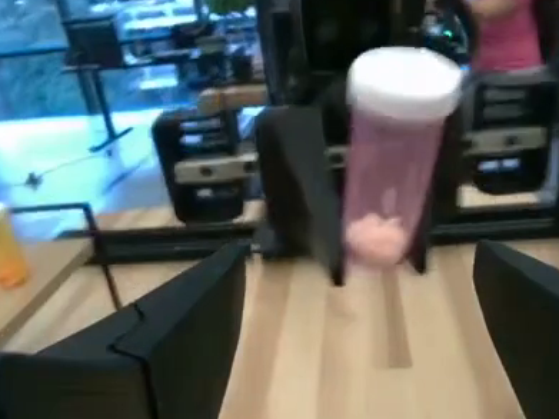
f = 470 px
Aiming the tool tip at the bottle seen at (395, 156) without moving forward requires 1.0 cm to the right and 2.2 cm up.
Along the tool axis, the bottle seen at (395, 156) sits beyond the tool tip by 1.6 cm.
